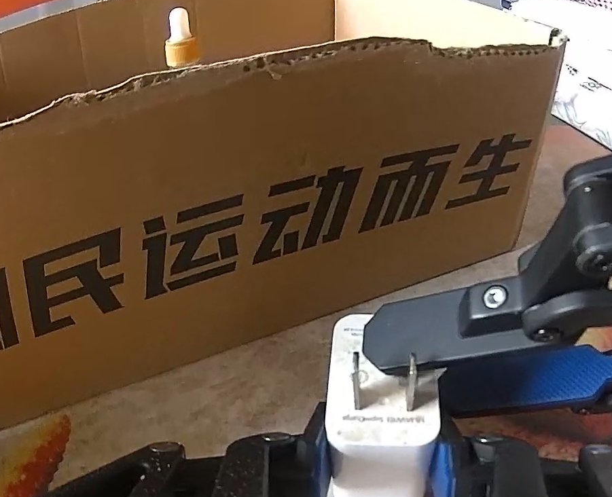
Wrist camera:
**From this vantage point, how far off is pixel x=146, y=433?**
0.173 metres

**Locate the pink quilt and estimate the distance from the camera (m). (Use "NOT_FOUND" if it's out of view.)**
NOT_FOUND

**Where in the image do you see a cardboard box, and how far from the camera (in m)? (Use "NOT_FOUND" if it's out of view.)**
x=212, y=213, 0.160 metres

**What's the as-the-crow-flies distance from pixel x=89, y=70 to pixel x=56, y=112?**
0.230 metres

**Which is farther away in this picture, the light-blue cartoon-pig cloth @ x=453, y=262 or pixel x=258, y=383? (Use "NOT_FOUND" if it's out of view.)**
NOT_FOUND

